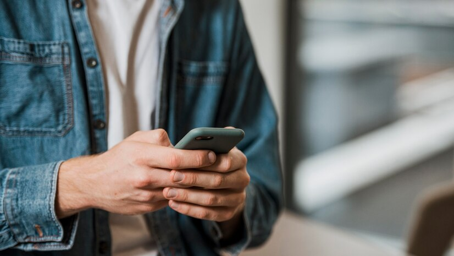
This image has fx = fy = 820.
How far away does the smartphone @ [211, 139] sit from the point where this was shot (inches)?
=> Roughly 32.3 inches.
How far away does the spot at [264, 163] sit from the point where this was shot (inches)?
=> Roughly 44.4 inches.
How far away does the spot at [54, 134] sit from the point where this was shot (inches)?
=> Roughly 38.2 inches.
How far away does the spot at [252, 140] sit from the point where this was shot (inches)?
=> Roughly 45.0 inches.
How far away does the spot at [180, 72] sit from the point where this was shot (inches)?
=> Roughly 42.3 inches.
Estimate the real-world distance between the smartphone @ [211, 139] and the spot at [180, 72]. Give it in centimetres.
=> The distance is about 27.4 centimetres.
